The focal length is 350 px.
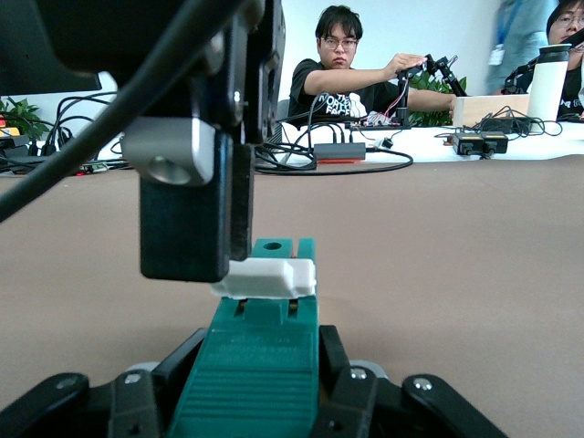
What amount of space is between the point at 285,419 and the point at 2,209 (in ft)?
0.366

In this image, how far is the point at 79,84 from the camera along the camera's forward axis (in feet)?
2.453

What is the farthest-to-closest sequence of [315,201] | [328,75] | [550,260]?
[328,75], [315,201], [550,260]

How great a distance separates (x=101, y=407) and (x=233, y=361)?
41 millimetres

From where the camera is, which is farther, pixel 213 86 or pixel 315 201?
pixel 315 201

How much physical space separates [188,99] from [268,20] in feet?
0.186

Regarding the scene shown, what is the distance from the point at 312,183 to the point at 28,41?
690 mm

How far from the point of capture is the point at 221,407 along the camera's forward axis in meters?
0.106

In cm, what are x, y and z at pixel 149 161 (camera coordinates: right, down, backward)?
(-3.7, -1.6, -8.9)

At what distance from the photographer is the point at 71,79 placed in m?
0.745

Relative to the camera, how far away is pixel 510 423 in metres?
0.132

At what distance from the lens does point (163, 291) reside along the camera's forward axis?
236mm

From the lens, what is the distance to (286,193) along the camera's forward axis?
1.466 ft

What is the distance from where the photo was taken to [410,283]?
0.758ft

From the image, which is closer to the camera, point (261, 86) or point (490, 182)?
point (261, 86)

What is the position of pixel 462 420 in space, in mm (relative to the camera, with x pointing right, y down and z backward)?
(44, 52, -93)

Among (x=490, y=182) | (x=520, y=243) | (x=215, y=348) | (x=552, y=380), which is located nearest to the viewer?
(x=215, y=348)

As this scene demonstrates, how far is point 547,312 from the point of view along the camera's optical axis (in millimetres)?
194

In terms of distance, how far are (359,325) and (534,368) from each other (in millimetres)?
80

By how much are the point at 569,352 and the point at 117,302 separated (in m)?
0.250

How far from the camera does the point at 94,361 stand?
17.4 cm

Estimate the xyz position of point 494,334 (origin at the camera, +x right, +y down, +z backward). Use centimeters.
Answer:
(10.2, 5.7, -18.0)

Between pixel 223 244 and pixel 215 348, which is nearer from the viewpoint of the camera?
pixel 223 244
